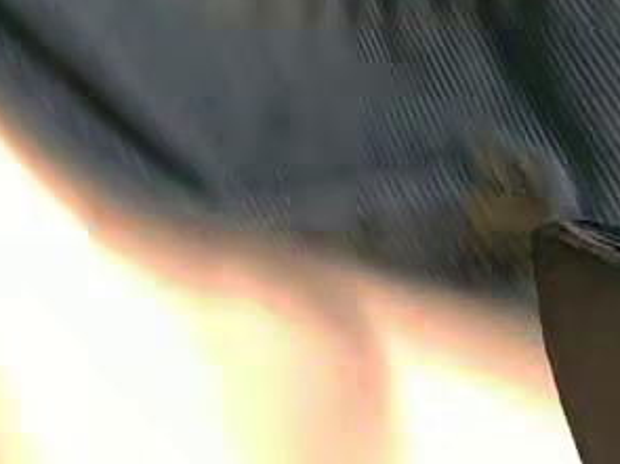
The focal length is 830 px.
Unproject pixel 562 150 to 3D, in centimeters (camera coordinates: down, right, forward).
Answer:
(-1.2, 3.5, 11.9)

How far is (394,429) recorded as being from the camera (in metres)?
0.136

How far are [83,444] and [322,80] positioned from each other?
0.222 feet

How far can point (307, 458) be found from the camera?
5.22 inches

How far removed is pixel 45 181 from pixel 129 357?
3.1cm

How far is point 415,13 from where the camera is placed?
0.425 ft

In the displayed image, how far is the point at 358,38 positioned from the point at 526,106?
1.13 inches

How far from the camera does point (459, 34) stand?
4.96 inches

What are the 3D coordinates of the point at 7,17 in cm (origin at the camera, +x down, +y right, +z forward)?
(-3.5, -4.9, 12.5)

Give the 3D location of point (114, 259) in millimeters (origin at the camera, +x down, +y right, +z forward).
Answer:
(4, -31, 126)

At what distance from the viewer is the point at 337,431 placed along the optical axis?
13.4 cm

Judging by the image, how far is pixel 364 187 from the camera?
0.125 meters

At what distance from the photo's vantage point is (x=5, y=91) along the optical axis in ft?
0.411

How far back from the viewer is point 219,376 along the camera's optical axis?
0.129 m

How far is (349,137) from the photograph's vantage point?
12.7 cm

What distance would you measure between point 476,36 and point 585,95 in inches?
0.74

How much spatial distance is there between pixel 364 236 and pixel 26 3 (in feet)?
0.214

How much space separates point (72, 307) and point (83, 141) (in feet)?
0.085
